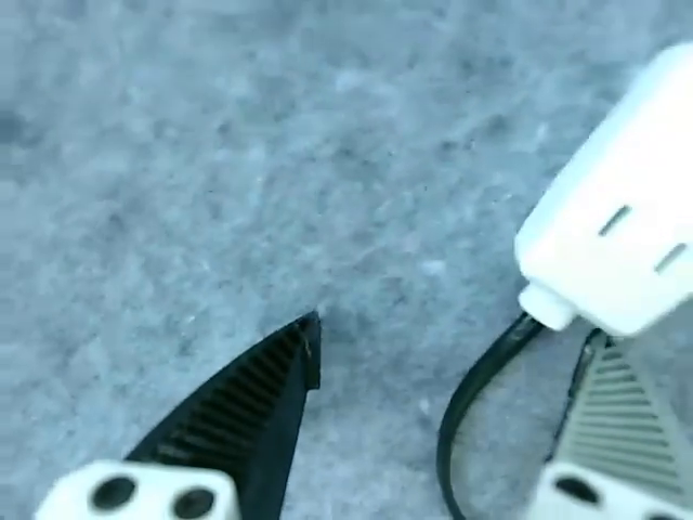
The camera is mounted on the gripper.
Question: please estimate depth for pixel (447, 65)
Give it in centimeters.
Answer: Approximately 9.7 centimeters.

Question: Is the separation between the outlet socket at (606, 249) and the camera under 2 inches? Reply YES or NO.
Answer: NO.

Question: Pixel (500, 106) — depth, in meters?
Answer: Around 0.100 meters.

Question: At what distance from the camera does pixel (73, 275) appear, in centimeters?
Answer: Maybe 12.0 centimeters.

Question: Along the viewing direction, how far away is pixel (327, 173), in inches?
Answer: It's about 4.2 inches away.

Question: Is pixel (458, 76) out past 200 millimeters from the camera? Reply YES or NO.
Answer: NO.

